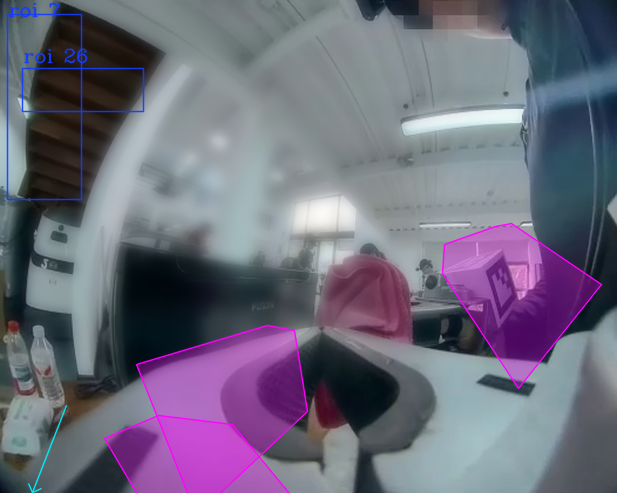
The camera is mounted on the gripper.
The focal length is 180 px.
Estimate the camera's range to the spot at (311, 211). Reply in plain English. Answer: Approximately 7.44 metres.
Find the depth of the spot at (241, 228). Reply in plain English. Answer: 1.22 metres from the camera.
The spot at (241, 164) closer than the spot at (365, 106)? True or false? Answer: true
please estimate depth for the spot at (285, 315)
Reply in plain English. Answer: Approximately 0.35 metres.
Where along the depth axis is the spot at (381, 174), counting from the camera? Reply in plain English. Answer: Roughly 2.28 metres from the viewpoint.
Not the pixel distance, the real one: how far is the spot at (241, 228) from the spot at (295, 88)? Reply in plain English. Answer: It comes to 1.47 metres.
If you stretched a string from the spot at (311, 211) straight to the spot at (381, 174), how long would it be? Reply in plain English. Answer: Estimated: 5.26 metres.
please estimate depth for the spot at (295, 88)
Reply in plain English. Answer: Close to 1.37 metres.
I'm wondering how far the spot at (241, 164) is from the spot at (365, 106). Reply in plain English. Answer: ~1.37 metres
